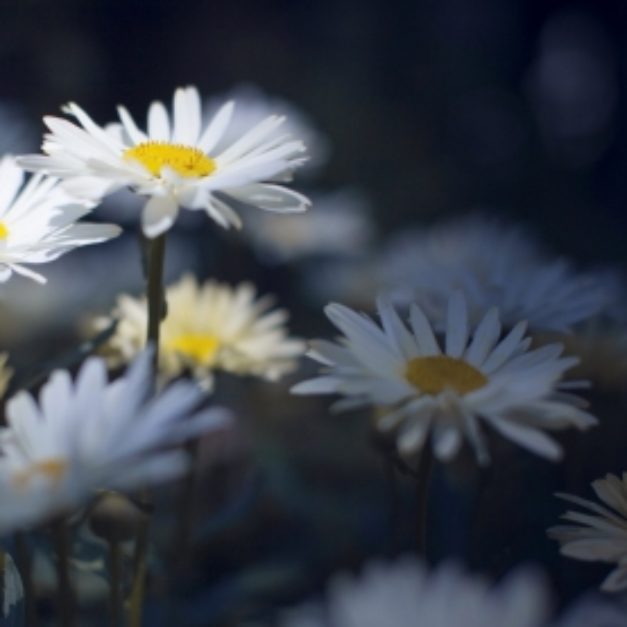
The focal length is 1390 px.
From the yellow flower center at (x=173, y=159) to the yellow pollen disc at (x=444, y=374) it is 7.6 centimeters.
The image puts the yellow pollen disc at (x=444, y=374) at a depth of 28.9 centimeters.
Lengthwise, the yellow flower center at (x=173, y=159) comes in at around 2.0 centimeters.
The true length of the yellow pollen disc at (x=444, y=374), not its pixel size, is 1.7 centimeters.
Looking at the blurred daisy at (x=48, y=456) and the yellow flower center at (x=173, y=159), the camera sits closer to the blurred daisy.
